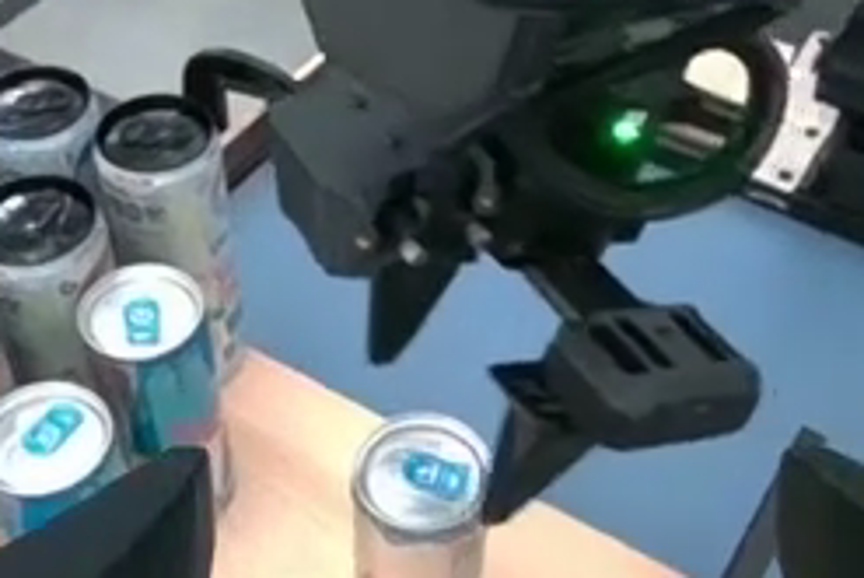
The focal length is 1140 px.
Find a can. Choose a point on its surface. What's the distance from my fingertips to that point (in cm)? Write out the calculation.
Where the fingertips would meet: at (494, 500), depth ≈ 11.0 cm
Can: at (418, 555), depth ≈ 42.1 cm
Forward = object depth - fingertip depth = 42.1 - 11.0 = 31.1 cm
Right of the fingertips ≈ 0.1 cm
Down from the fingertips ≈ 7.5 cm
Distance = √(forward² + right² + down²) = √(31.1² + 0.1² + 7.5²) = 32.0 cm
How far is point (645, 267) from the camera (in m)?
0.751
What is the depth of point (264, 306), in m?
0.738
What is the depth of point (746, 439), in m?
0.659
